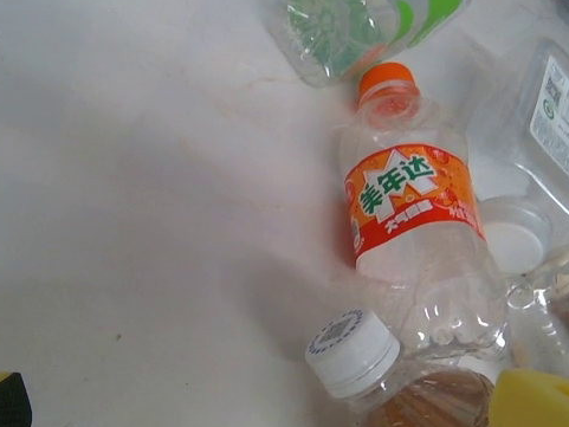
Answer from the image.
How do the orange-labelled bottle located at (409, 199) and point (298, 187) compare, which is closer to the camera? the orange-labelled bottle located at (409, 199)
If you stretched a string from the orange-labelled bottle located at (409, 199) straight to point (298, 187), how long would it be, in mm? 55 mm
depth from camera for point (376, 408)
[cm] 15.9 cm
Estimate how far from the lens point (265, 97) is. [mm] 235 mm
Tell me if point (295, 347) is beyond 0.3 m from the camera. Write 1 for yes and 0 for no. 0
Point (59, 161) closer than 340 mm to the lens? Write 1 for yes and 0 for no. 1
